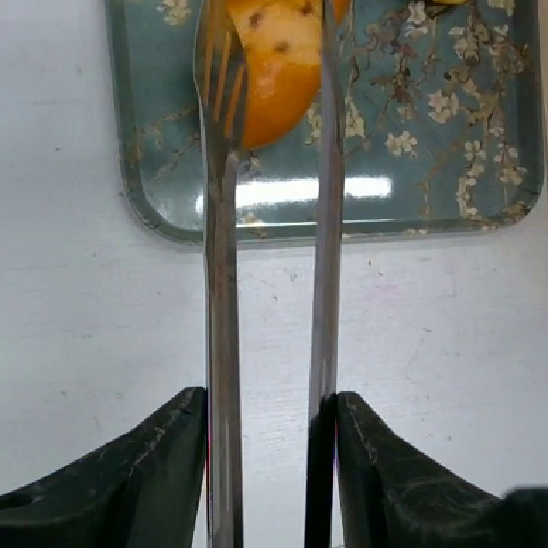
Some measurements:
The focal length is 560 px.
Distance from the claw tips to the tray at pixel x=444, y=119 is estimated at 13.3 inches.
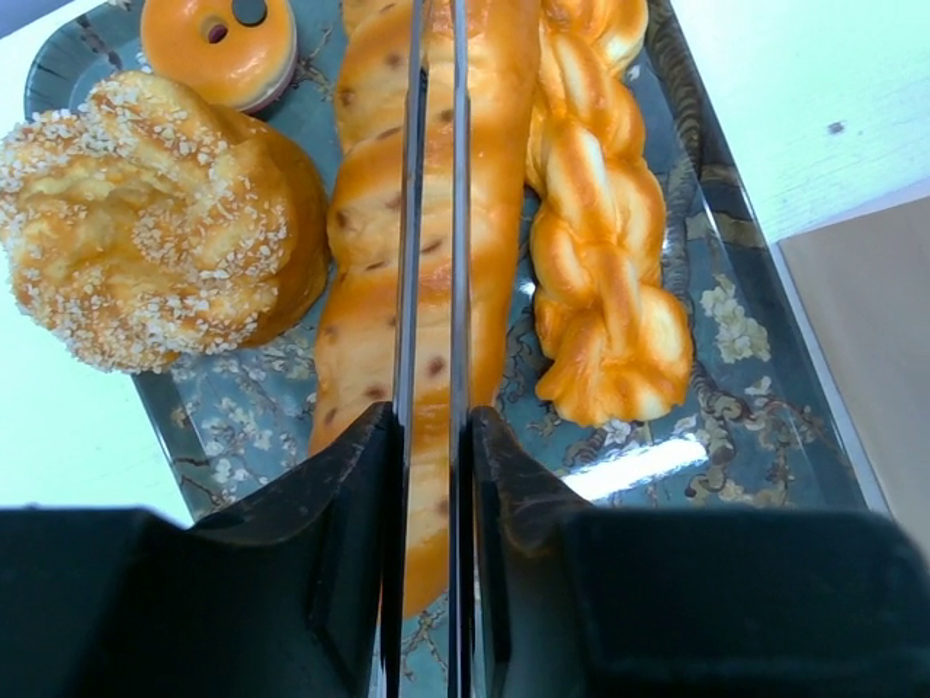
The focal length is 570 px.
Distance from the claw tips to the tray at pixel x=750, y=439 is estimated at 7.8 inches.
